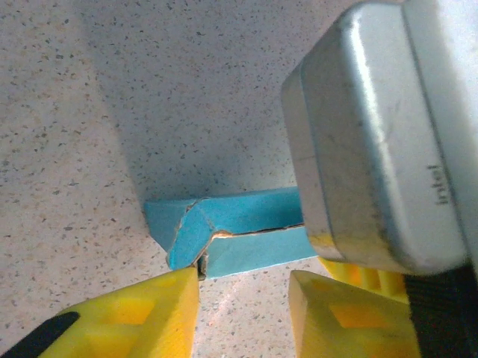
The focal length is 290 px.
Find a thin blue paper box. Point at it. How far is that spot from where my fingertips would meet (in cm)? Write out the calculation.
Where the fingertips would meet: at (242, 285), depth ~ 9.3 cm
Thin blue paper box: at (251, 230), depth ~ 10.6 cm
Ahead = object depth - fingertip depth = 10.6 - 9.3 = 1.3 cm
Right of the fingertips ~ 0.3 cm
Down from the fingertips ~ -1.5 cm
Straight-line distance = sqrt(ahead**2 + right**2 + down**2) = sqrt(1.3**2 + 0.3**2 + (-1.5)**2) = 2.0 cm
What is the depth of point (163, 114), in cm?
23.5
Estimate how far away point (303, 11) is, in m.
0.303
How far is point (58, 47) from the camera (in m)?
0.209
